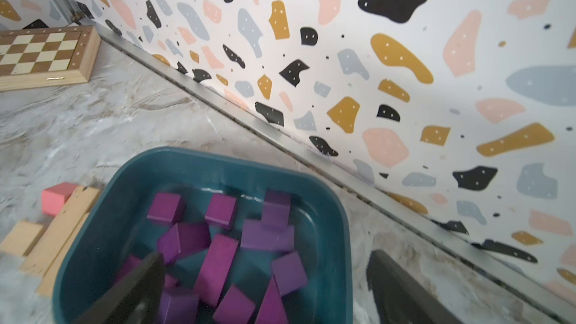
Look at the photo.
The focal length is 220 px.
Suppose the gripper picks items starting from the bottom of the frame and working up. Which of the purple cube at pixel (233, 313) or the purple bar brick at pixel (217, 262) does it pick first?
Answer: the purple cube
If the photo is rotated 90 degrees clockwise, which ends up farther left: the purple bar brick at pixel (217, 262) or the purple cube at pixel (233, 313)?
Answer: the purple cube
